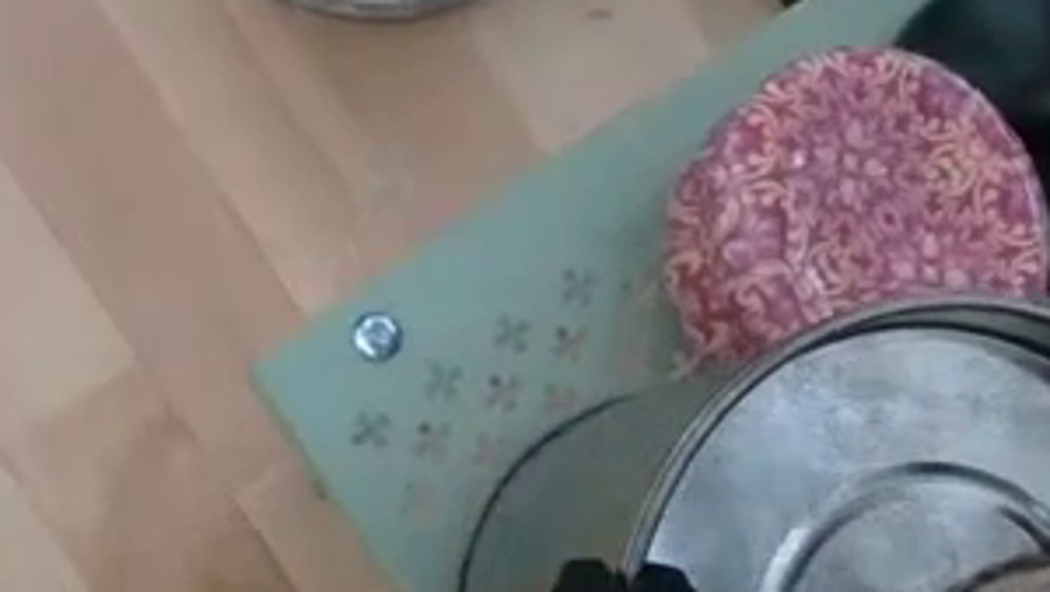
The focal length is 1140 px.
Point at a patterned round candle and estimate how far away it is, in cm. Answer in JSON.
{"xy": [859, 190], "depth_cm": 18.9}
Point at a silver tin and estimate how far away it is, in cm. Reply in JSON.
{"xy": [953, 443], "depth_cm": 13.0}
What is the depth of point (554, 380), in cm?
21.8
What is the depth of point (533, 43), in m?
0.368
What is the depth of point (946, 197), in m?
0.192
